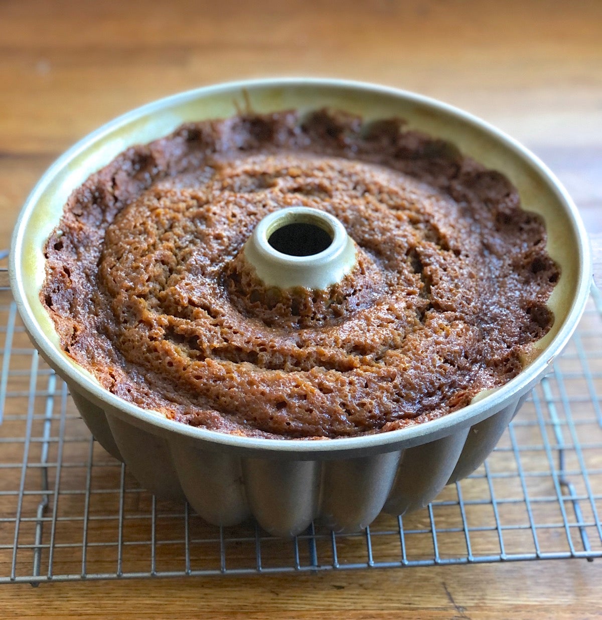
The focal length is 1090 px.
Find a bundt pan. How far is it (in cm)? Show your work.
Location: (301, 465)
Edges: (40, 352), (578, 317)
Size in the image = sqrt((578 - 40)^2 + (352 - 317)^2) = 539 px
Actual size: about 23.7 cm
Depth = focal length * actual size / size in the image = 1090 * 23.7 / 539 = 47.9 cm
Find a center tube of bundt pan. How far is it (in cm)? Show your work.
Location: (300, 249)
Edges: (244, 246), (354, 252)
Size in the image = sqrt((354 - 244)^2 + (252 - 246)^2) = 110 px
Actual size: about 5.1 cm
Depth = focal length * actual size / size in the image = 1090 * 5.1 / 110 = 50.5 cm
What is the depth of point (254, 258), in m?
0.497
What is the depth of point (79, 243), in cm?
53.2
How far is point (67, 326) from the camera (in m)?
0.487
